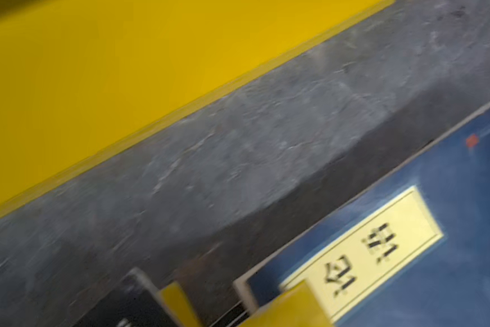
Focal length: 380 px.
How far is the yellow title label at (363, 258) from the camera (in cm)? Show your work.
Actual size: about 3.2 cm
Edge pixels: (345, 233), (382, 283)
Apparent size = sqrt((382 - 345)^2 + (283 - 233)^2) = 62 px
Distance = focal length * actual size / apparent size = 380 * 3.2 / 62 = 19.6 cm
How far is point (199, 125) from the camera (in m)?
0.245
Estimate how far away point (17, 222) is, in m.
0.215
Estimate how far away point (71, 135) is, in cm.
22.2
